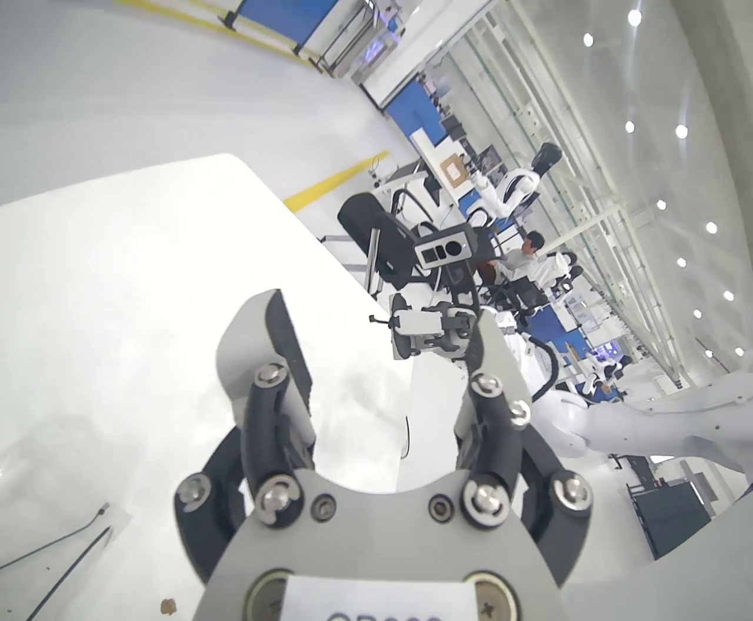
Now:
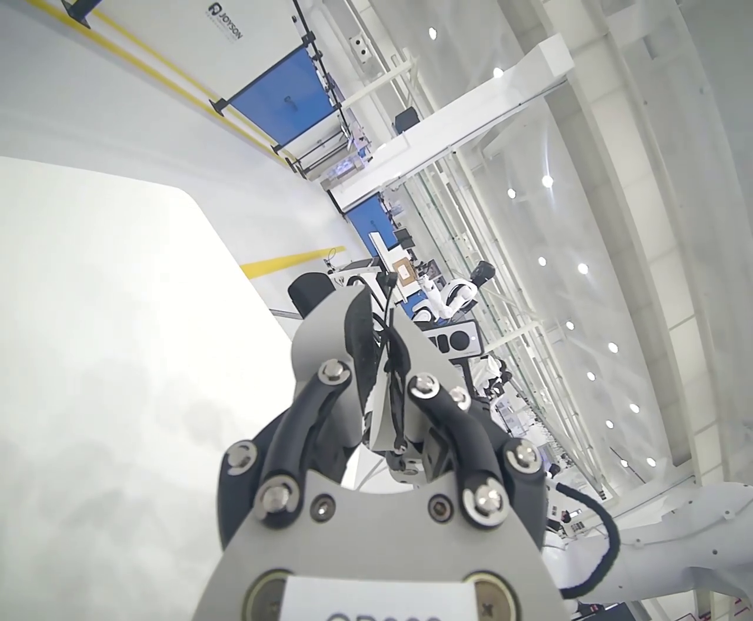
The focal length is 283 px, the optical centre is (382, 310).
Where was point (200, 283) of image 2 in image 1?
[260, 239]
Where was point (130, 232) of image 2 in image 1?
[199, 211]
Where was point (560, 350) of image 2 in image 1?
[646, 236]
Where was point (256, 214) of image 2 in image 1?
[292, 137]
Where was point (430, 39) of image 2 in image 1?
out of view
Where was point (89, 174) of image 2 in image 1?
[154, 170]
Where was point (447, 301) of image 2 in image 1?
[505, 198]
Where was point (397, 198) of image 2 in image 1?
[443, 74]
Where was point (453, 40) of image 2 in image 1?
out of view
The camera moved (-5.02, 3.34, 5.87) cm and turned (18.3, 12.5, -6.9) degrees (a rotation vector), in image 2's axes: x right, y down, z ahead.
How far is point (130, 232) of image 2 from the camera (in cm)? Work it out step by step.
Match in image 1: (199, 211)
Lens distortion: too large to triangulate
Depth by eye ≈ 32.8 cm
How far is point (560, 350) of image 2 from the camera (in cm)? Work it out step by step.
Match in image 1: (646, 236)
Lens distortion: too large to triangulate
Depth by eye ≈ 547.3 cm
